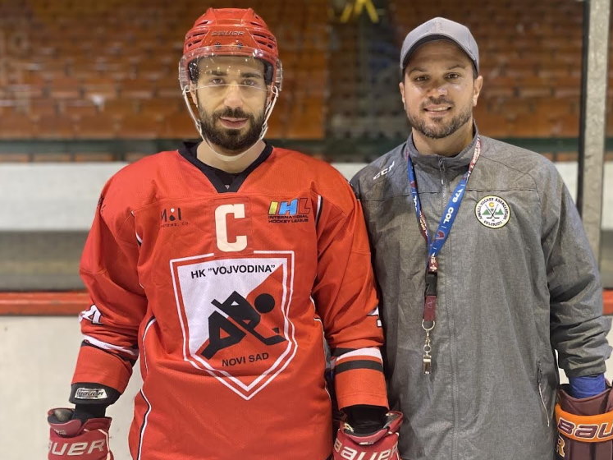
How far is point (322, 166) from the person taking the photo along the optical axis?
1.42 metres

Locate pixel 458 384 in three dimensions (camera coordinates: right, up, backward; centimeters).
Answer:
(34, -35, -133)

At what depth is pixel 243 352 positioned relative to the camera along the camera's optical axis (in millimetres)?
1292

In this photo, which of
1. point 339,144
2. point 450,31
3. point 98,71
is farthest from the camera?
point 98,71

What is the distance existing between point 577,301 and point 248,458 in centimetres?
82

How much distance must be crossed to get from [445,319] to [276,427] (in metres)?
0.44

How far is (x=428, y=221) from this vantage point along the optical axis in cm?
135

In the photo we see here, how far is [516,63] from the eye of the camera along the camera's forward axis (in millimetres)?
2980

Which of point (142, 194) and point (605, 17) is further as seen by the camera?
point (605, 17)

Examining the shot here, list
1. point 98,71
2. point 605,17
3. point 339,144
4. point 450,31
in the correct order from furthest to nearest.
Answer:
1. point 98,71
2. point 339,144
3. point 605,17
4. point 450,31

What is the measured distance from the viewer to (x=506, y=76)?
2909 mm

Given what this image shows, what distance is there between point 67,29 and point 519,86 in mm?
2301

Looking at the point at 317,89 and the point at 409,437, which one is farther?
the point at 317,89

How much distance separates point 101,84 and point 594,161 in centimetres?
248

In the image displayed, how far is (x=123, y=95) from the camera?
318 cm

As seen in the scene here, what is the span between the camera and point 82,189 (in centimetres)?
277

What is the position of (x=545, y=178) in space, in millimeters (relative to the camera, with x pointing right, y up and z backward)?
(546, 117, -1345)

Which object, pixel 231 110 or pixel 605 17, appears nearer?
pixel 231 110

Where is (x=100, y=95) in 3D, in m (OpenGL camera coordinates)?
(-1.09, 0.71, -3.21)

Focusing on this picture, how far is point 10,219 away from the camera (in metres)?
2.83

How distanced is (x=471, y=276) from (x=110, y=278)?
838 mm

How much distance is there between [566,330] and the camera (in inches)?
54.5

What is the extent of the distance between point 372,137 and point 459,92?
4.16ft
